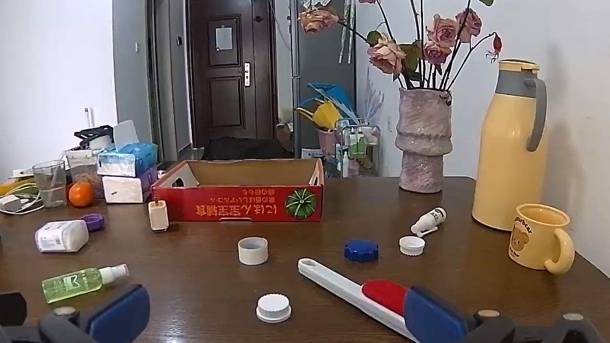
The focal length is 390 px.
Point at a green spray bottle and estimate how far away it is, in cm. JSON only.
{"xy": [80, 283], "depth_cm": 47.9}
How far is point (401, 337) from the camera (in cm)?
39.8
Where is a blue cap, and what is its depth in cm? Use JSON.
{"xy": [360, 251], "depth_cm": 57.5}
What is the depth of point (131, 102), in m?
3.270
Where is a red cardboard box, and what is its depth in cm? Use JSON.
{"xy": [239, 208], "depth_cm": 73.2}
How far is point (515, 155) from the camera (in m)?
0.600
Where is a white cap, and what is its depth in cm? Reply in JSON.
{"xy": [274, 308], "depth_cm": 44.1}
